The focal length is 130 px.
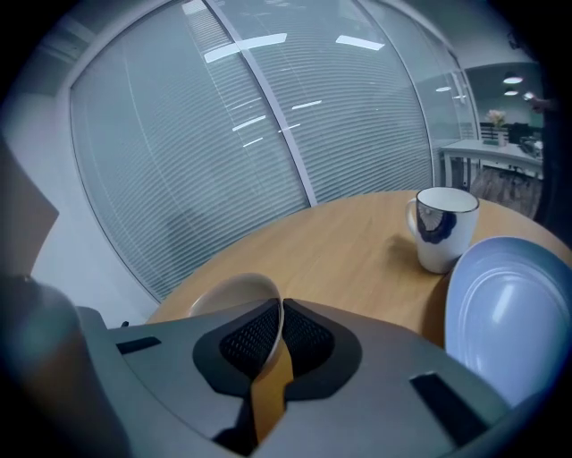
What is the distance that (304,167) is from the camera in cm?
50.8

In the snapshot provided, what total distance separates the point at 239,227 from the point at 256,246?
0.658ft

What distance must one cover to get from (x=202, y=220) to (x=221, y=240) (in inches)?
4.66

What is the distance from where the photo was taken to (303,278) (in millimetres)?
224

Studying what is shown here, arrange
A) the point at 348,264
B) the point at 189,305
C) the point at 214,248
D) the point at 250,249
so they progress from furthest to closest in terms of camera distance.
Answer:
1. the point at 214,248
2. the point at 250,249
3. the point at 189,305
4. the point at 348,264

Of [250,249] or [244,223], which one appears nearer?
[250,249]

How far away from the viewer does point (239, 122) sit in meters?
0.416

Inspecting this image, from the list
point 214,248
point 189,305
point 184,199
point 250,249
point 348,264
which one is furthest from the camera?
point 214,248

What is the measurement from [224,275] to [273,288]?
10.71 inches

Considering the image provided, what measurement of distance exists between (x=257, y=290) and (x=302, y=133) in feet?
1.883

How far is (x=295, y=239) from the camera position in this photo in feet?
1.157

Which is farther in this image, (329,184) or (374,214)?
(329,184)

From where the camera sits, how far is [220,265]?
0.402 meters

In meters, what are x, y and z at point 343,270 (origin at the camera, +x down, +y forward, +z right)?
(0.061, 0.202, 0.096)

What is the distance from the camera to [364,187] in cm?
59.8

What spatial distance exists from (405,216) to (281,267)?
29.2 centimetres

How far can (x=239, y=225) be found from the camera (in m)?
0.563

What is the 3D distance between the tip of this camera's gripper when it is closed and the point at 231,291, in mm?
59

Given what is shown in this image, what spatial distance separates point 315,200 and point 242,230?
34.5 cm

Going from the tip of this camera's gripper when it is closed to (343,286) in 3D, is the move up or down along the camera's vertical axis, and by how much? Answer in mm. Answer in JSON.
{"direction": "down", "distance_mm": 25}

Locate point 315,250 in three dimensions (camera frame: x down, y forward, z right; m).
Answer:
(0.036, 0.280, 0.066)

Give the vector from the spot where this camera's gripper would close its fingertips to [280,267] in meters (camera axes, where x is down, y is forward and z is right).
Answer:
(0.020, 0.169, -0.001)

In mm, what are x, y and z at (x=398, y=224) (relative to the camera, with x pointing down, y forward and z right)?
(-18, 229, 235)

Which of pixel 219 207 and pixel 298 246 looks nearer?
pixel 298 246

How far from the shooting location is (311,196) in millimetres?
561

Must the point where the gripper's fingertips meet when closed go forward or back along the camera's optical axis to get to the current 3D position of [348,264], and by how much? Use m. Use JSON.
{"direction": "forward", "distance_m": 0.102}

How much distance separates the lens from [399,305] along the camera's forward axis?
116 millimetres
